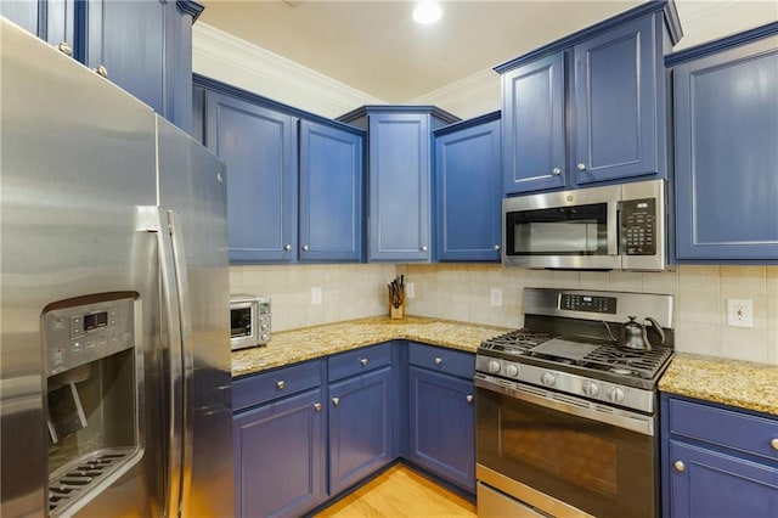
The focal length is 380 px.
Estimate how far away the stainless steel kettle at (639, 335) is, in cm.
184.0
